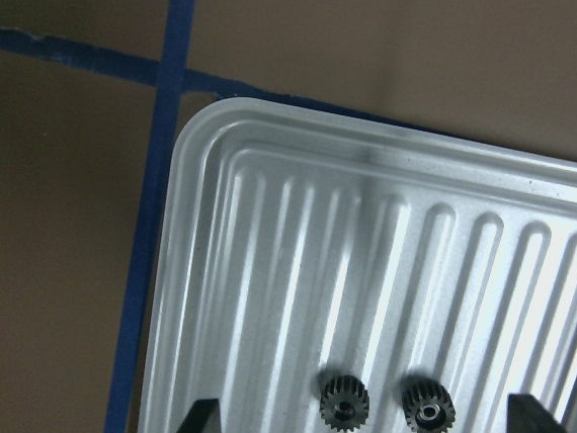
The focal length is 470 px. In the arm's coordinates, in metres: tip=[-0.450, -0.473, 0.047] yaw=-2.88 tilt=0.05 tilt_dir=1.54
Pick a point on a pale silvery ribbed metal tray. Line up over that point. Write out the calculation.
Pale silvery ribbed metal tray: pixel (305, 239)
Spot straight below the gripper: (354, 349)
Offset right in the picture: about -0.020 m
Offset up in the picture: about 0.051 m
Picture right, in the arm's axes = (cos(yaw), sin(yaw)) = (cos(-2.88), sin(-2.88)) = (-0.966, -0.259)
Picture up, in the arm's axes = (-sin(yaw), cos(yaw)) = (0.259, -0.966)
Move = offset right * picture right + offset up * picture up = -0.020 * (-0.966, -0.259) + 0.051 * (0.259, -0.966) = (0.033, -0.044) m
Goal = tip + move = (-0.450, -0.473) + (0.033, -0.044) = (-0.417, -0.517) m
Distance to move = sqrt(0.033^2 + (-0.044)^2) = 0.055 m
Lined up before the move (within 0.02 m)? 0.055 >= 0.02, so no
